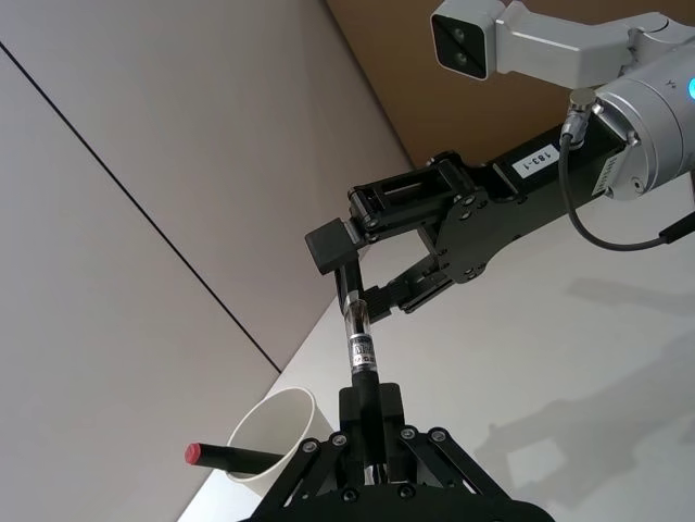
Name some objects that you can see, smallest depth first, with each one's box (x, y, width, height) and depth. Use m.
- black marker with red tip: [185, 443, 97, 31]; 0.319 m
- white cup: [227, 387, 106, 109]; 0.376 m

